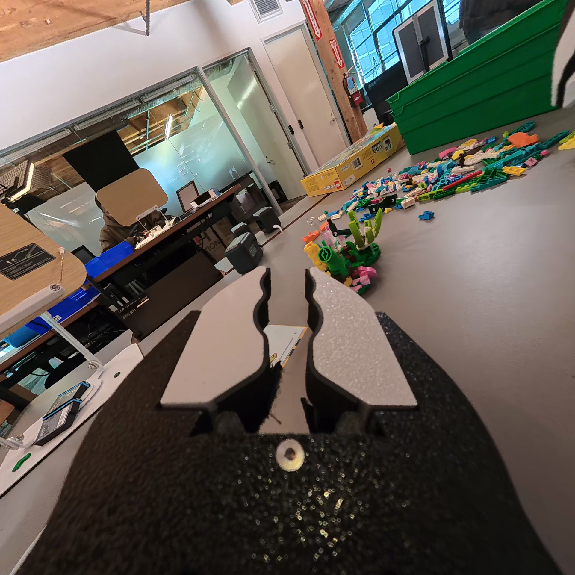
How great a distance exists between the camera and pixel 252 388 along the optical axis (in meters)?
0.069

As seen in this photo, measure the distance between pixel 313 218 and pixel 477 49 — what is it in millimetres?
363

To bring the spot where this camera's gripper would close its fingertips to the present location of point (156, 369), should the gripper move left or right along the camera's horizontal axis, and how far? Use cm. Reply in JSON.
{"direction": "left", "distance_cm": 3.9}

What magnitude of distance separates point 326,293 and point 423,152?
0.596m

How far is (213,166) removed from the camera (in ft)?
12.663

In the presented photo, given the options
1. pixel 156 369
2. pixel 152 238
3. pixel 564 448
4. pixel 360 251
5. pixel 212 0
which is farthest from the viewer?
pixel 212 0

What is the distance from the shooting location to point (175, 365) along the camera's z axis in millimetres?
72

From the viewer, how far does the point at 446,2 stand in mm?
3892

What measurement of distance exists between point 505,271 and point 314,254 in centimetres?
15.4

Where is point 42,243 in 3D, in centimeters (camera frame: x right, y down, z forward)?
(-42.8, -7.8, 42.1)

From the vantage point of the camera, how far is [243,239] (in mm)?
487

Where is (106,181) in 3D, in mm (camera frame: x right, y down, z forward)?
(-1041, -610, 1389)

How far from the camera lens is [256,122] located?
450.9 cm

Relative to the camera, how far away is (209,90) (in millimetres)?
3532

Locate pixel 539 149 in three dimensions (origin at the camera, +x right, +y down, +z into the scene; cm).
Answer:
(30.0, -16.4, 28.7)

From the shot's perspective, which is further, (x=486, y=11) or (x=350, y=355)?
(x=486, y=11)

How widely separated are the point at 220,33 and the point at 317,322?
513.3 centimetres

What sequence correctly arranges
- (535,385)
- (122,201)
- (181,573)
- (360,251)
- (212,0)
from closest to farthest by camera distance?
(181,573) → (535,385) → (360,251) → (122,201) → (212,0)

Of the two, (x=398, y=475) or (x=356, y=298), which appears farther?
(x=356, y=298)

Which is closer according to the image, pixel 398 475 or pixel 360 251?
pixel 398 475

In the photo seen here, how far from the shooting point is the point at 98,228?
129.02 inches

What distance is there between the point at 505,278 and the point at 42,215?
431.3cm

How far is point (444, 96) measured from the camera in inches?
17.24

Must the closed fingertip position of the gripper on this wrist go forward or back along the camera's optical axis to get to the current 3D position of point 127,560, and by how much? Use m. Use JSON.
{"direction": "back", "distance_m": 0.106}

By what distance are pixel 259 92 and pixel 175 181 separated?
2.162 meters

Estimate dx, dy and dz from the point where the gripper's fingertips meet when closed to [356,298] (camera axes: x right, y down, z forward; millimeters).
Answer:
(29, 14, -42)

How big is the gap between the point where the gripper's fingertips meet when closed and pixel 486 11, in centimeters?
277.2
